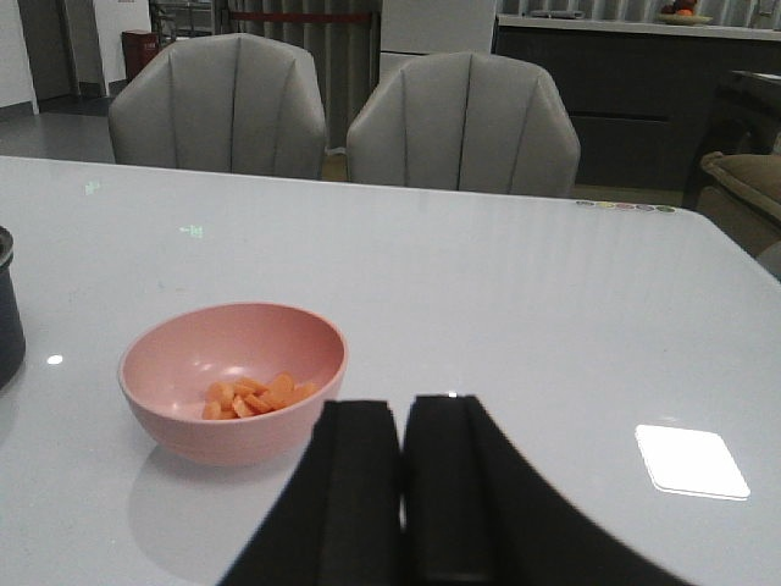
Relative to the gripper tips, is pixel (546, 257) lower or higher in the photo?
Higher
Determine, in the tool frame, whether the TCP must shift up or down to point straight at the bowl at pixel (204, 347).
Down
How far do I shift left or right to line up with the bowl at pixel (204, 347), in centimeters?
13.1 centimeters left
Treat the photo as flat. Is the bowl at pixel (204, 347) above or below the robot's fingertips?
Above
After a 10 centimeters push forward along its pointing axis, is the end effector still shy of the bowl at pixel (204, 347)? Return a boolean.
True
